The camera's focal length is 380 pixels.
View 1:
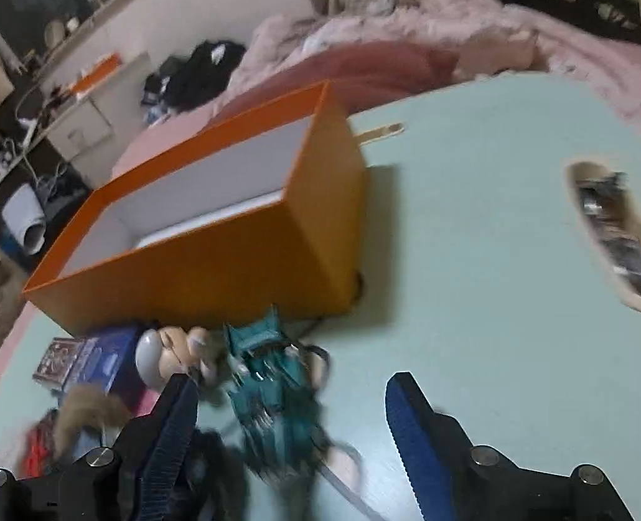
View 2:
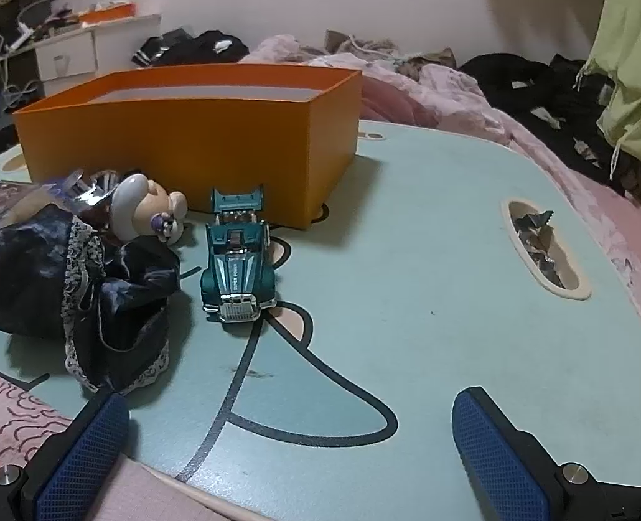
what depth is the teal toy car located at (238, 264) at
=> Roughly 14.0 centimeters from the viewpoint.
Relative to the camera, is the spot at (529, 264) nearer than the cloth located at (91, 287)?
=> No
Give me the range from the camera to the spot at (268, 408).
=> 11.3 centimeters or so.
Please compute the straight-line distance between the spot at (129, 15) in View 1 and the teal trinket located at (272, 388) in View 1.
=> Somewhere around 173.5 centimeters.
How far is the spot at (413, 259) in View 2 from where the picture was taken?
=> Somewhere near 18.1 centimeters.
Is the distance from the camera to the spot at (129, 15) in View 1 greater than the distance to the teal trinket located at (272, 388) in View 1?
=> Yes
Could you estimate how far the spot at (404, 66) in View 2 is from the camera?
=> Somewhere near 108.6 centimeters.
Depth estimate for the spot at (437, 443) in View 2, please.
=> The depth is 10.4 centimeters.
